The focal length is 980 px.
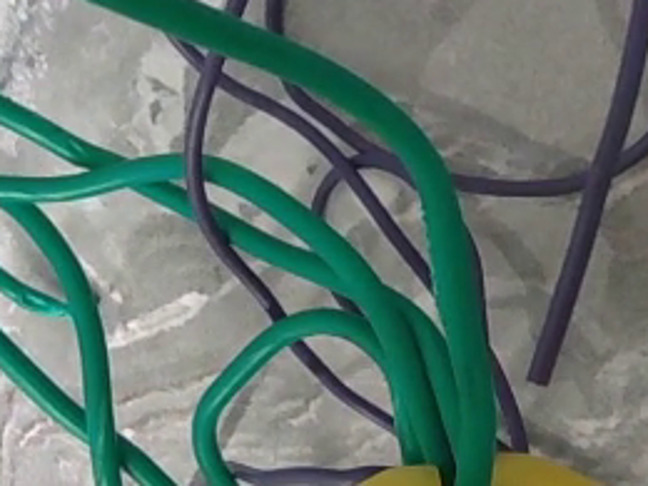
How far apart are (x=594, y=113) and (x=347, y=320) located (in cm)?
4.0

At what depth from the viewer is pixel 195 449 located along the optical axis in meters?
0.15

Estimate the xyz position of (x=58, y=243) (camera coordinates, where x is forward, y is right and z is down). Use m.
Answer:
(0.149, -0.038, 0.000)

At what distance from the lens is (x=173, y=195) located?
136 mm

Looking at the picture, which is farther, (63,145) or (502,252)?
(63,145)

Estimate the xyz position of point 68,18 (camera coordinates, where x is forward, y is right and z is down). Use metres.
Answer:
(0.144, -0.037, -0.033)

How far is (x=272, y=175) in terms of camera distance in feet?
0.43

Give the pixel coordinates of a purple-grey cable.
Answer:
(639, 23)

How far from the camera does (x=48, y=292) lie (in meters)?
0.17

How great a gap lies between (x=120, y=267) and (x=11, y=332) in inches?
1.26

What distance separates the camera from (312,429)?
0.14 metres

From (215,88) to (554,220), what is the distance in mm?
49

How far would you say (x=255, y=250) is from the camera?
12.6 centimetres

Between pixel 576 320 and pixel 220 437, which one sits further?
pixel 220 437

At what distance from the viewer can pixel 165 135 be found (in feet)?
0.46

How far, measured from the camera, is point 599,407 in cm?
11.5

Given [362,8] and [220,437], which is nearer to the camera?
[362,8]

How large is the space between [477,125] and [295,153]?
0.03m
